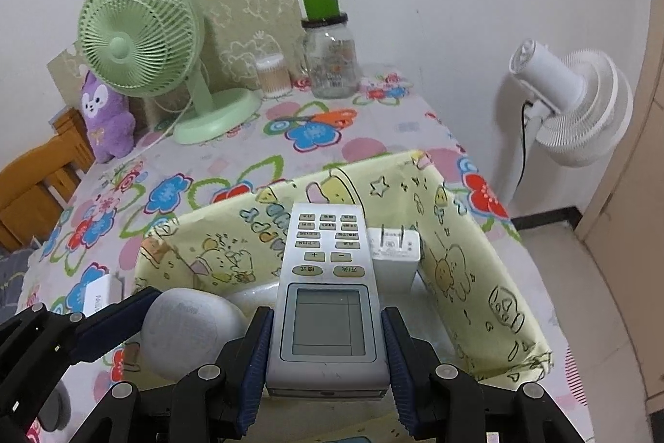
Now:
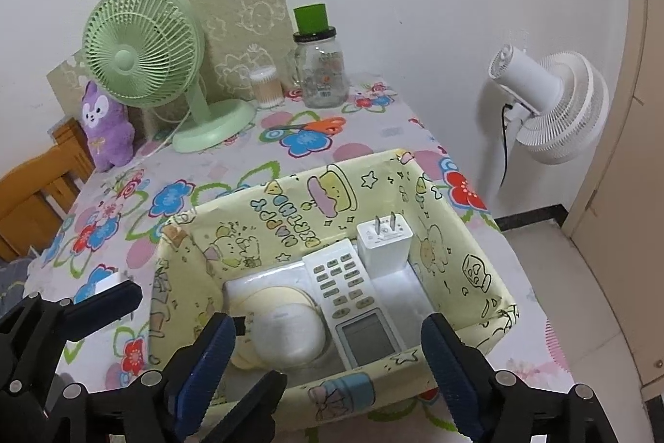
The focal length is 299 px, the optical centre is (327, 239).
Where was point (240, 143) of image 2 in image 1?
[243, 135]
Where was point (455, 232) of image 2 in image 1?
[481, 256]
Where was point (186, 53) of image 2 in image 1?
[184, 39]
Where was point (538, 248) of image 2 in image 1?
[551, 250]
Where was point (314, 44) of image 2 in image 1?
[323, 31]
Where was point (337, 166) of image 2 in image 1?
[342, 171]
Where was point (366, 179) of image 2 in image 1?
[375, 186]
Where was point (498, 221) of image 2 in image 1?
[511, 221]
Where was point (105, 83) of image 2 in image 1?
[100, 72]
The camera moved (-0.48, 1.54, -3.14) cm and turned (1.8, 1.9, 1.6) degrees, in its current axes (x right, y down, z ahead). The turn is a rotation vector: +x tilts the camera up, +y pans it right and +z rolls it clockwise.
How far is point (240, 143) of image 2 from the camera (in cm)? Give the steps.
In image 1: (243, 135)
Lens distortion: too large to triangulate
Depth by eye ≈ 45.9 cm
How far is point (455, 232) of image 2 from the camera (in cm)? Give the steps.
In image 1: (481, 256)
Lens distortion: too large to triangulate
Depth by eye ≈ 16.4 cm
